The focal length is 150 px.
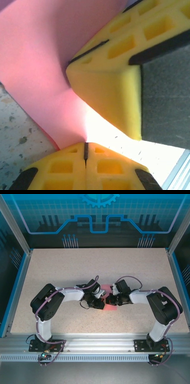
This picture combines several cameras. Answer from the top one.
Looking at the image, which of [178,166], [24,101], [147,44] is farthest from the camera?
[178,166]

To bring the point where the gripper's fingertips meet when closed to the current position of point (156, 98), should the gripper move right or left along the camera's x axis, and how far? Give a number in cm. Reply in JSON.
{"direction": "right", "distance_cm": 2.3}

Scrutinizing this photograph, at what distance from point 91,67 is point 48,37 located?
26 mm

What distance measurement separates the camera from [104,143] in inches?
4.21

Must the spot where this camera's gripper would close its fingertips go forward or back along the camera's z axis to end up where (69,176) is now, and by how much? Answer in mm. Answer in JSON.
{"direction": "back", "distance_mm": 35}

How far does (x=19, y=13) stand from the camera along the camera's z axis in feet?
0.181

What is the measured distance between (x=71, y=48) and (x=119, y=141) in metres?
0.080

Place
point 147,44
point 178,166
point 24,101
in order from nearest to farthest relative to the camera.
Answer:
1. point 147,44
2. point 24,101
3. point 178,166

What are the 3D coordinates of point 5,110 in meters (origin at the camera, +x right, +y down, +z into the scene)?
(-0.036, 0.006, 0.060)

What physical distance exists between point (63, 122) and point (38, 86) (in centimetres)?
2.4

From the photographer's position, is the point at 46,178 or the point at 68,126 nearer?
the point at 46,178

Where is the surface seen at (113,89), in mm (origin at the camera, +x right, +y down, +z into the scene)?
(6, -2, 49)

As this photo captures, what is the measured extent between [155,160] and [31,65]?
0.166 meters

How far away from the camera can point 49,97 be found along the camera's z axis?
0.071 m

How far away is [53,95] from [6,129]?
2.5cm

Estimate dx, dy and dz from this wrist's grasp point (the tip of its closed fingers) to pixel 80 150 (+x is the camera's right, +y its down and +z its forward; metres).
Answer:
(-0.002, -0.006, -0.014)

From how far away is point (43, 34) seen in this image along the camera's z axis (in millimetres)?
63

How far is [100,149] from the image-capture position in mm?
81

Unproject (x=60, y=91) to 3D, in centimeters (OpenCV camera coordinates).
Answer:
(-1.7, -0.2, 7.4)

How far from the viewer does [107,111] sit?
0.061 m

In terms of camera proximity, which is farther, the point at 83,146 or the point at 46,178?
the point at 83,146

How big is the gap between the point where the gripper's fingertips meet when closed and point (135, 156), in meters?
0.066

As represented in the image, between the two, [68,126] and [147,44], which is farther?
[68,126]

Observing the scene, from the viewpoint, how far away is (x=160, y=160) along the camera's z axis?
0.182m

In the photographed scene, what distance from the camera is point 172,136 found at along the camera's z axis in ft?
0.187

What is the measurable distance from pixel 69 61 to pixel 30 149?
0.151 ft

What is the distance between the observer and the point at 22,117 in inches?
2.56
